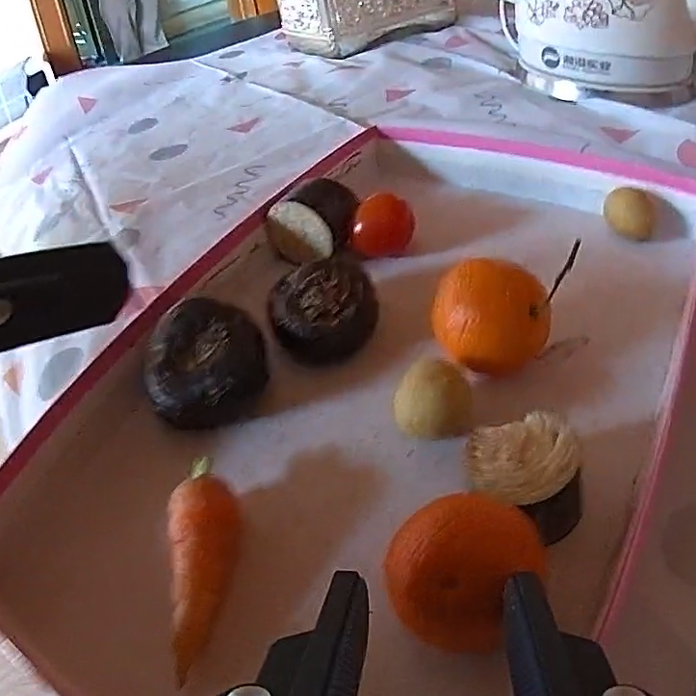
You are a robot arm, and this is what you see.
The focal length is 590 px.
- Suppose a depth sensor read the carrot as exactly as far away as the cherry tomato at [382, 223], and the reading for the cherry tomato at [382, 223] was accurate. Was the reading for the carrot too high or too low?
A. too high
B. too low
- A
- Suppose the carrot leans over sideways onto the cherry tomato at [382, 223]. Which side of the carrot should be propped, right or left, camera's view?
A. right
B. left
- A
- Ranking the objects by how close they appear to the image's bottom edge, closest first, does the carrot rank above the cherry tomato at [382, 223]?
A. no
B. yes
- B
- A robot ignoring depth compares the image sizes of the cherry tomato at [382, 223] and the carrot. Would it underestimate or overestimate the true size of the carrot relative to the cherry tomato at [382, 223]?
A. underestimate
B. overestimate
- B
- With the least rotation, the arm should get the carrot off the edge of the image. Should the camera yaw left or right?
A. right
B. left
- A
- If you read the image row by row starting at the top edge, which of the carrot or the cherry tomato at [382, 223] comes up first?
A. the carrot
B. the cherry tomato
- B
